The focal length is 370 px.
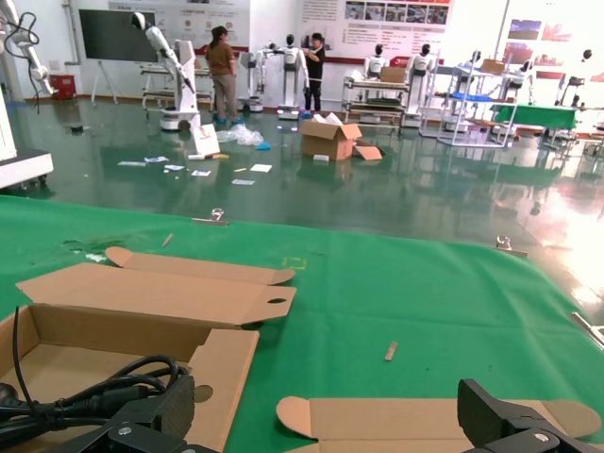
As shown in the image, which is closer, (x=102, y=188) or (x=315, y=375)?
(x=315, y=375)

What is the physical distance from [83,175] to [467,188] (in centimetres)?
327.2

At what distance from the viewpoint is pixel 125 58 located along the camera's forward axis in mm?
5441

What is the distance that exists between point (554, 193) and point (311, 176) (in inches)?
88.31

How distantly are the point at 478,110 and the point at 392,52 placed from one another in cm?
160.0

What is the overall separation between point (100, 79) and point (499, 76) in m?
5.61

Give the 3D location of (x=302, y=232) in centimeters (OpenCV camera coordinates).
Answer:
(-0.3, 0.7, 73.4)

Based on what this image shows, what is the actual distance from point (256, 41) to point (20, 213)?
222.57 inches

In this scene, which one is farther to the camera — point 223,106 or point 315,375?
point 223,106

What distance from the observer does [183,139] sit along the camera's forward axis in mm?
4202

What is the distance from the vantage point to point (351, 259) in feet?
2.14

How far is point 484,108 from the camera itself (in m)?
4.52

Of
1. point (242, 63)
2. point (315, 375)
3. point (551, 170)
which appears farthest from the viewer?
point (242, 63)

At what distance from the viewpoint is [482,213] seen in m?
2.78

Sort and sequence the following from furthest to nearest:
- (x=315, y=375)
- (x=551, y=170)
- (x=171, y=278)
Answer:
(x=551, y=170), (x=171, y=278), (x=315, y=375)

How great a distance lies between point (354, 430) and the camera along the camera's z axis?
0.34m

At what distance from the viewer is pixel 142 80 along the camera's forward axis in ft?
18.24

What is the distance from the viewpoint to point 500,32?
4.77 metres

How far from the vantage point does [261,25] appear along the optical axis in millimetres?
5551

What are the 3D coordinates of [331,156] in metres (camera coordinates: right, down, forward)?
(0.300, -0.789, 4.016)

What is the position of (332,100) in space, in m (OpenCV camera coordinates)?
(0.442, -1.985, 5.704)

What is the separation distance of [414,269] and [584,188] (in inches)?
153.76

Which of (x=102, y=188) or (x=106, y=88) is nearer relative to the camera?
(x=102, y=188)
